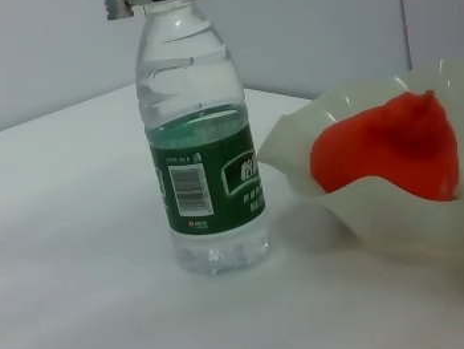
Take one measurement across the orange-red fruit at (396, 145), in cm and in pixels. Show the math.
Actual span ~ 8.2 cm
Endpoints: (313, 145), (456, 145)
Span in the image = 456 - 313 = 143 px
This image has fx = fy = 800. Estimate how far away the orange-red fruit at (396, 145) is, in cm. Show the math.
Depth = focal length * actual span / span in the image = 800 * 8.2 / 143 = 45.9 cm
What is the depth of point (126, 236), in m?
0.543
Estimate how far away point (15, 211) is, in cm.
63.6
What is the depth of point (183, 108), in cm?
43.0
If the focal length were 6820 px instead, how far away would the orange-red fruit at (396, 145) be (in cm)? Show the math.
Depth = focal length * actual span / span in the image = 6820 * 8.2 / 143 = 391.1 cm
